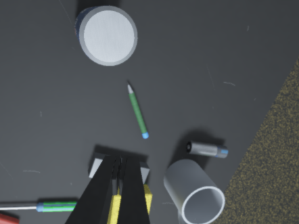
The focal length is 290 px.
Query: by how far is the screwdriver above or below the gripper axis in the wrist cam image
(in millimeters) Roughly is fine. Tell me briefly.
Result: A correction of 213 millimeters down.
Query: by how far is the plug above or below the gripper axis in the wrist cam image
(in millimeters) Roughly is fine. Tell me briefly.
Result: A correction of 223 millimeters down.
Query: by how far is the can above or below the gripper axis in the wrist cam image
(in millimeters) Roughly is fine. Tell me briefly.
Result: A correction of 45 millimeters up.
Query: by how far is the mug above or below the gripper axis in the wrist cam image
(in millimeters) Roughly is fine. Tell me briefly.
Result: A correction of 239 millimeters down.
